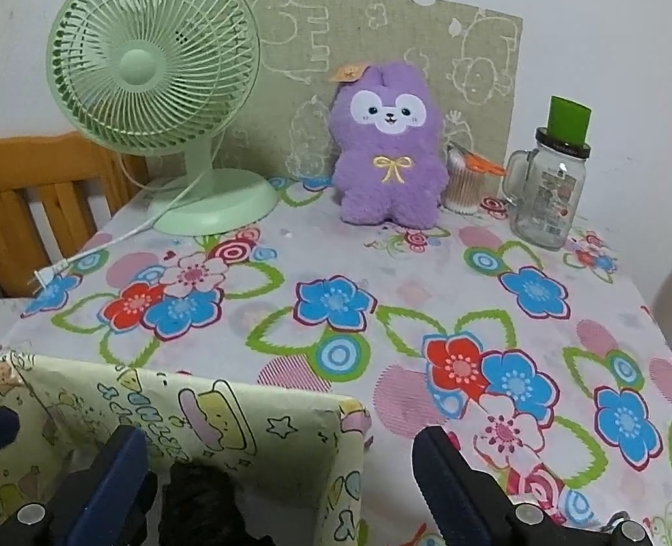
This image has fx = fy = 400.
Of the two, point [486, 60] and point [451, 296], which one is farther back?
point [486, 60]
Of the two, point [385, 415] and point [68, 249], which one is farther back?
point [68, 249]
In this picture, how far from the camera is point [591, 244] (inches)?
19.7 inches
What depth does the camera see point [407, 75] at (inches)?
18.9 inches
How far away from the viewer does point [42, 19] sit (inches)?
16.9 inches
